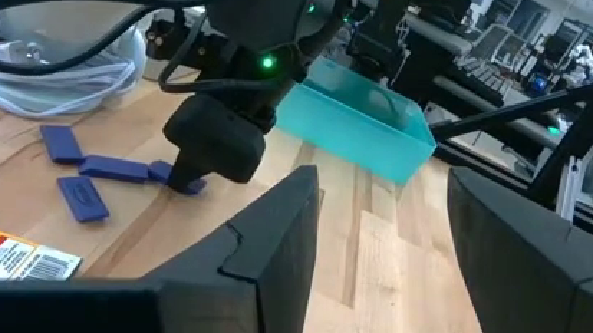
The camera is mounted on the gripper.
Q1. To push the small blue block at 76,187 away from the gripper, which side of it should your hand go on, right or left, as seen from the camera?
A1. right

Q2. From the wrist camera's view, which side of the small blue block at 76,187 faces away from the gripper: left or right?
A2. left

